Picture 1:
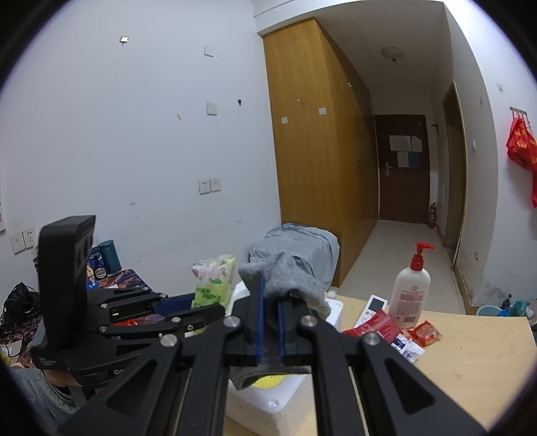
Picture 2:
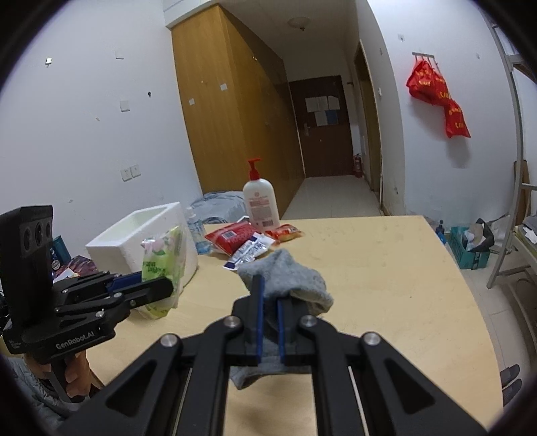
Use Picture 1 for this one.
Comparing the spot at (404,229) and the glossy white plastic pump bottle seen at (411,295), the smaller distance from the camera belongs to the glossy white plastic pump bottle seen at (411,295).
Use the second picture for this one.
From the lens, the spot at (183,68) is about 5 feet away.
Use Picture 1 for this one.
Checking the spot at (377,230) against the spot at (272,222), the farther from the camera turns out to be the spot at (377,230).
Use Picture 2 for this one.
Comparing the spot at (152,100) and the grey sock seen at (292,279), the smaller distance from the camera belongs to the grey sock seen at (292,279).
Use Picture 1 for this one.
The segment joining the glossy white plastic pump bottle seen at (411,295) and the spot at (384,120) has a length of 13 feet.
